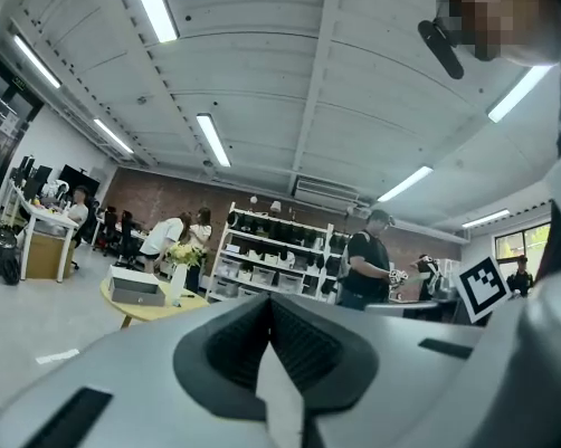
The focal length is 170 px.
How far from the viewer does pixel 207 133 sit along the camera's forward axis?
204.1 cm

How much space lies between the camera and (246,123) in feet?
7.394

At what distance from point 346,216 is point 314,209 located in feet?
2.551

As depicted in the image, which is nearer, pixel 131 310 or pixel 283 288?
pixel 131 310

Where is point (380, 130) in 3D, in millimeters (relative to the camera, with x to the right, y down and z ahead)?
(1332, -1195, 1860)

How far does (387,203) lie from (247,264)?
11.276 feet

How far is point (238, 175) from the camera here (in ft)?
13.299

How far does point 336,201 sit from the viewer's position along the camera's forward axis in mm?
3591

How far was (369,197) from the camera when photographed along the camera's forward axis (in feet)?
11.592

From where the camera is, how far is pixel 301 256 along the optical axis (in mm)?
3184

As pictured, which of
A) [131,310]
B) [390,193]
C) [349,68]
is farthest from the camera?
[390,193]

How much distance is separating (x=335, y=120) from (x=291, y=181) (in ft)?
5.431

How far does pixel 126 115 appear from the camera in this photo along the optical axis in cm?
214.4

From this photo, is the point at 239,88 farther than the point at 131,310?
Yes

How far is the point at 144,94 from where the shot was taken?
1695mm

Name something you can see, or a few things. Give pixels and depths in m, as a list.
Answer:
- box (136, 286): 0.629 m

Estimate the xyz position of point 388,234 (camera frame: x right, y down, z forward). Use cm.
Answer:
(273.1, 28.5, 395.0)

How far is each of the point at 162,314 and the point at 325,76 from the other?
2272 mm
